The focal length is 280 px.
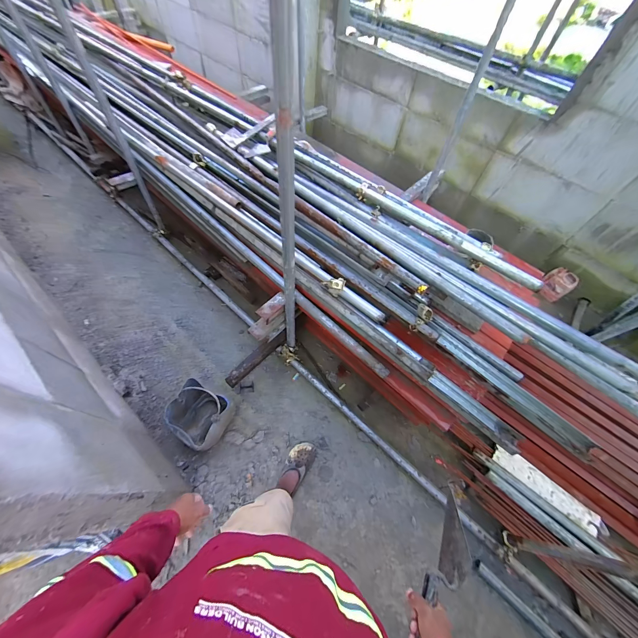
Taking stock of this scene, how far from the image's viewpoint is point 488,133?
185.5 cm

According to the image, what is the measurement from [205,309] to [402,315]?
4.175 ft

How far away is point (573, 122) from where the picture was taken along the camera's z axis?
159.0 cm

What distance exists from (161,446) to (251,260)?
1.031 metres

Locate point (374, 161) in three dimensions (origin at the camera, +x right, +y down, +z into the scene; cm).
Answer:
(49.9, -142.3, 248.6)

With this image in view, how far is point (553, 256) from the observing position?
2.075 metres

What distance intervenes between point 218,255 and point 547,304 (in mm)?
2468

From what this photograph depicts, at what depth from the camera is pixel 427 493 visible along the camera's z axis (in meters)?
1.349

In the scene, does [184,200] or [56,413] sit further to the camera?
[184,200]

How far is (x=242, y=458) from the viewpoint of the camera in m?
1.386

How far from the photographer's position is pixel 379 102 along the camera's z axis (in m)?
2.215

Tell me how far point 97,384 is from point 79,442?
0.691m

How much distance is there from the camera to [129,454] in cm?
97.2

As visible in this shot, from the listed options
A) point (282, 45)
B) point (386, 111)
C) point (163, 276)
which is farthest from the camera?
point (386, 111)

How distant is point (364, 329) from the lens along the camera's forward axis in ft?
3.910

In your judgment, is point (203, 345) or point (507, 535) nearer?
point (507, 535)

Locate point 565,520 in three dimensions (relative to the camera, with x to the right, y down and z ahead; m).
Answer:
(1.150, 0.939, 1.285)

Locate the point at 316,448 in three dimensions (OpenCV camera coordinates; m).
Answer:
(-0.014, 0.679, 1.444)

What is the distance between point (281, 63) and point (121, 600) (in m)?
0.801

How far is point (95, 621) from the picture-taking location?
16.0 centimetres

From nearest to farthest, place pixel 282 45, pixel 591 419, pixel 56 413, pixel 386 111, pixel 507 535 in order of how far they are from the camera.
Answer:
pixel 282 45 → pixel 56 413 → pixel 507 535 → pixel 591 419 → pixel 386 111

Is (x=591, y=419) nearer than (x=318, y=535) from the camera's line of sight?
No

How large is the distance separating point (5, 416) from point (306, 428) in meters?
1.167
